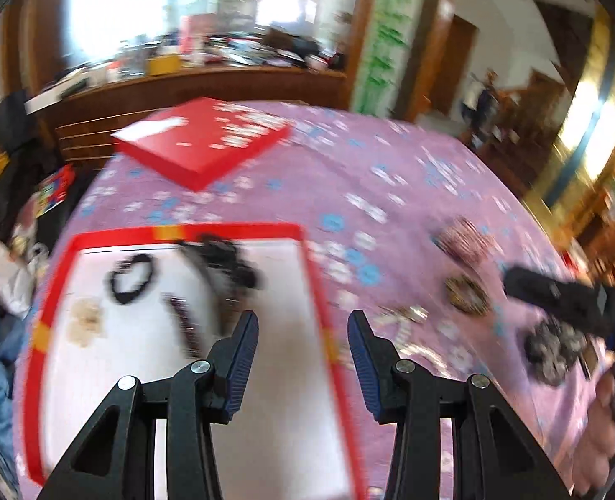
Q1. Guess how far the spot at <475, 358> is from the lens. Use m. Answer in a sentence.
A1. From the viewpoint of this photo, the spot at <475, 358> is 0.209 m away.

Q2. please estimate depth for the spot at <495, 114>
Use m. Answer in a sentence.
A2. The spot at <495, 114> sits 2.077 m from the camera.

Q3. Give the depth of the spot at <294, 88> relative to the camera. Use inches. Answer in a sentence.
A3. The spot at <294, 88> appears at a camera distance of 25.4 in.

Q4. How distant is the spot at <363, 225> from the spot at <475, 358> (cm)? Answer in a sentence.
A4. From the spot at <475, 358> to the spot at <363, 225> it is 20.7 cm.

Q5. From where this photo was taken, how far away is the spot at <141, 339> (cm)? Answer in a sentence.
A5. In camera coordinates, the spot at <141, 339> has a depth of 17.1 cm.

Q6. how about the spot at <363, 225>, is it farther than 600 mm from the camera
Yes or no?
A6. No

